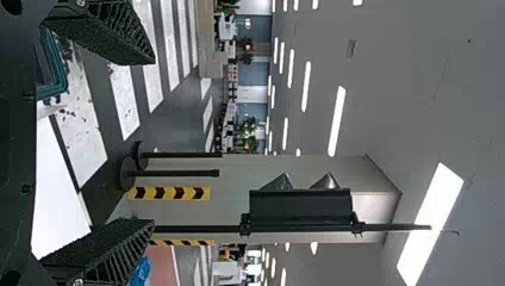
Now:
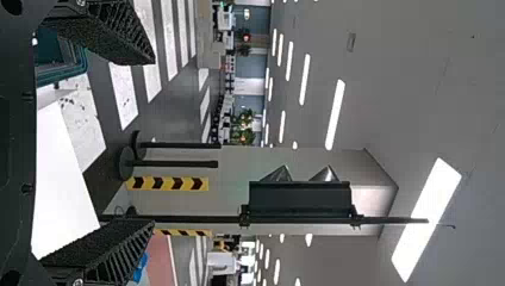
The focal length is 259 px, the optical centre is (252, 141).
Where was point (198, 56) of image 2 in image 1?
[200, 66]
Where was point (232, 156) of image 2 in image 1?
[234, 165]
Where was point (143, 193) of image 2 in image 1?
[145, 203]
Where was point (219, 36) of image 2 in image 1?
[221, 45]
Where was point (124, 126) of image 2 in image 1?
[125, 137]
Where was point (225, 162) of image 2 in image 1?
[227, 171]
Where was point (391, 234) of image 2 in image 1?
[395, 241]
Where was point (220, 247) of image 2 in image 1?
[226, 256]
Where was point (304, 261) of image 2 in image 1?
[310, 270]
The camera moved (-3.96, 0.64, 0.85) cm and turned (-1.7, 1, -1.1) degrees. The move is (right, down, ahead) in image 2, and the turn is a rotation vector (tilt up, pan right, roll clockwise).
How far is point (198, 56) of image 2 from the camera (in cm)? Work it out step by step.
In image 1: (200, 66)
Lens distortion: small
With the camera's turn undone = (200, 66) rotated by (1.7, -1, 1.1) degrees = (196, 56)
Parallax in x = 196 - 198 = -2 px, too small to triangulate
Estimated depth ≈ 617.8 cm
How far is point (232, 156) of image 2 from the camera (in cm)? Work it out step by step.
In image 1: (234, 165)
Lens distortion: small
With the camera's turn undone = (234, 165) rotated by (1.7, -1, 1.1) degrees = (229, 157)
Parallax in x = 229 - 232 = -3 px, too small to triangulate
Estimated depth ≈ 299.8 cm
